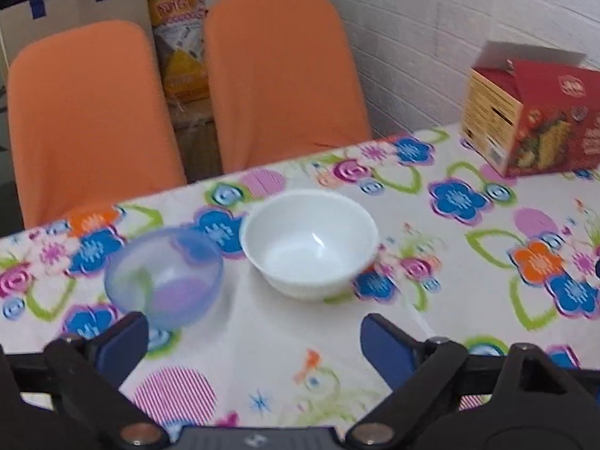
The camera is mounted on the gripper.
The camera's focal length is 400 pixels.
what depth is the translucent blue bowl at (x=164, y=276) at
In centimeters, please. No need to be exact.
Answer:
That's 36 cm.
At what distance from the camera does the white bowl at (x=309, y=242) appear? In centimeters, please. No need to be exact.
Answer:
Depth: 38 cm.
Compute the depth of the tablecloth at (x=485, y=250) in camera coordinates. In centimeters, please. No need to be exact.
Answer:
Its depth is about 36 cm.
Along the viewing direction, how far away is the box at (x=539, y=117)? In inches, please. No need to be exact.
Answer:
Somewhere near 15 in.
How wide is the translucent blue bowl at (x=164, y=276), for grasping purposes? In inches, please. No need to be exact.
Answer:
4 in, roughly.
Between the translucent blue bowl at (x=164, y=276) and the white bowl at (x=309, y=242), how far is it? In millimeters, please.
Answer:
I get 143 mm.
